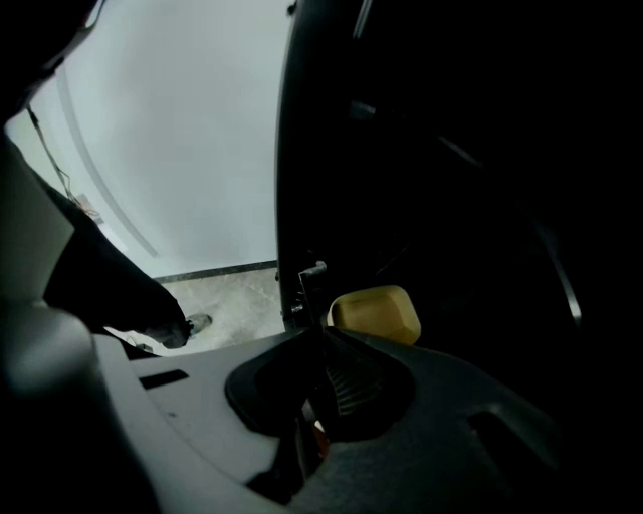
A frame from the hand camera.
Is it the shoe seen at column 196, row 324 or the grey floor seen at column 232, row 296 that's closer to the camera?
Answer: the shoe
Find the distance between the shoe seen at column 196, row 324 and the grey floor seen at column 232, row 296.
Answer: 258 millimeters
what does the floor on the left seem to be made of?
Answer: it looks like concrete.
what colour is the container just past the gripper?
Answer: it's yellow.
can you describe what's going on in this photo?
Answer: a gripper is in the foreground, with a yellow container with rounded corners just beyond it against a very dark area. on the left there's a white wall, a patch of pale floor and part of someone in dark clothing.
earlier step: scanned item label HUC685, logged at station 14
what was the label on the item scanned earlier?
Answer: HUC685
